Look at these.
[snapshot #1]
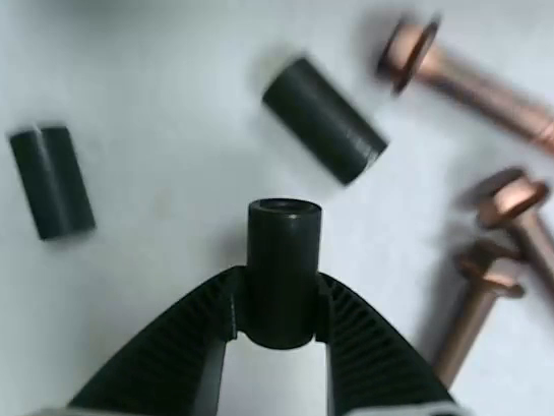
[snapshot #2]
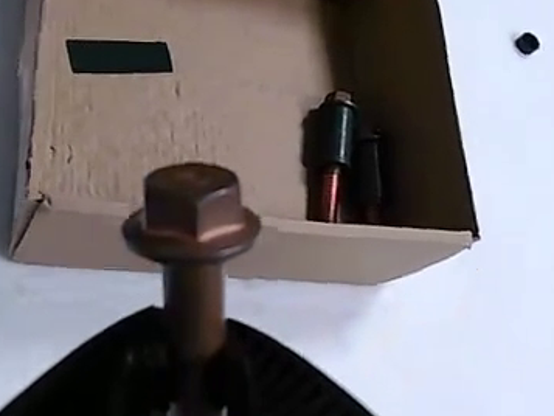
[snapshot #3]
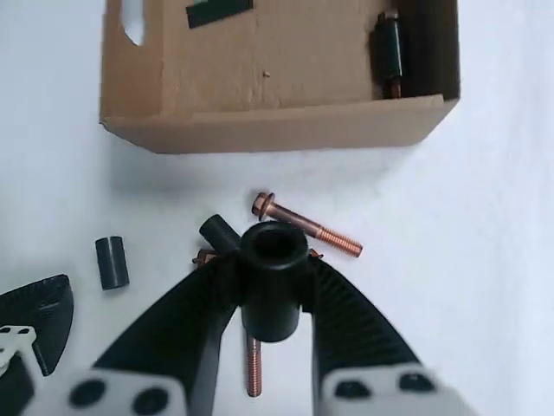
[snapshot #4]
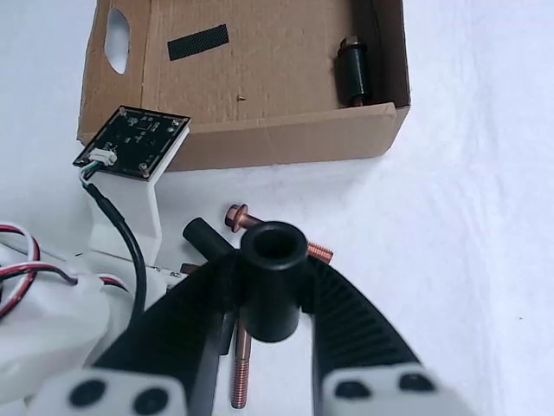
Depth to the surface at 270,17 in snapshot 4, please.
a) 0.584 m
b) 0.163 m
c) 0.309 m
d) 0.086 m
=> c)
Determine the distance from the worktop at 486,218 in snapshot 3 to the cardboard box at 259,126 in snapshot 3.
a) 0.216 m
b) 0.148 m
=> b)
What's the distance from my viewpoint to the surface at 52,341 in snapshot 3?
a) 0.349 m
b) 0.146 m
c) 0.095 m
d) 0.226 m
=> d)
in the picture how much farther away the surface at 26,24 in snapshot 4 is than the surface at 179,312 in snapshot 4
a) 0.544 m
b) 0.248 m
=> b)
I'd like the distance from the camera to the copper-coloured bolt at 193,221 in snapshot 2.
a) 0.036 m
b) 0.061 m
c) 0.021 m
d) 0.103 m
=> d)
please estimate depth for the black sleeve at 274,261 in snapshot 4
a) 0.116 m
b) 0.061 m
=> a)
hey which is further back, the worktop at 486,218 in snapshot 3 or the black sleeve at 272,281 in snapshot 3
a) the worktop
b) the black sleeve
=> a)
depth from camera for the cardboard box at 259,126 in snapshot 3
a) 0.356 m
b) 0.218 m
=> b)
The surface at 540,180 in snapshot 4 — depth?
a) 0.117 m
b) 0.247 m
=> b)
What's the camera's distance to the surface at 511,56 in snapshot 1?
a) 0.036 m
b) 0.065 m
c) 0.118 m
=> c)
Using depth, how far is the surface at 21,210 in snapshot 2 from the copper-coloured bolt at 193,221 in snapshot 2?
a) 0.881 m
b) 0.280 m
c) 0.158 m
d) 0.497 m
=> c)
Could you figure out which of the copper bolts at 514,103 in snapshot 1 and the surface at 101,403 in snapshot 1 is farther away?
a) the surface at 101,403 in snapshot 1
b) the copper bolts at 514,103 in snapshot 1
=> b)
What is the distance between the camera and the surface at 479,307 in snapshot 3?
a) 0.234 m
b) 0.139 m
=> a)
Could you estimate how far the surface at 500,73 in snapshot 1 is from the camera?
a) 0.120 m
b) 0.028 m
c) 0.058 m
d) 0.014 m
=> a)
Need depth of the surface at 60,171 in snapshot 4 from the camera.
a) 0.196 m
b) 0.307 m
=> b)
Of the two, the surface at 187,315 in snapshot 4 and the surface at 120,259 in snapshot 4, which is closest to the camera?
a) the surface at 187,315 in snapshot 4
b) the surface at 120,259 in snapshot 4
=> a)
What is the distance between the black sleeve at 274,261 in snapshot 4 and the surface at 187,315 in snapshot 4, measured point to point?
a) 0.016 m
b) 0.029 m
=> b)
